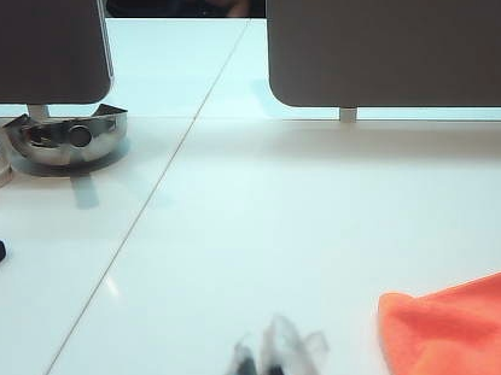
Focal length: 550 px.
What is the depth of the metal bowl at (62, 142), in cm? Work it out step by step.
True span ~ 4.8 cm
Edges: (65, 119), (71, 165)
Span in the image = sqrt((71 - 65)**2 + (165 - 119)**2) = 46 px
Depth = focal length * true span / span in the image = 550 * 4.8 / 46 = 57.4 cm
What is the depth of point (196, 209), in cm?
50.9
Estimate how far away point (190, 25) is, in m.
1.331
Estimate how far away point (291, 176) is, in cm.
57.1
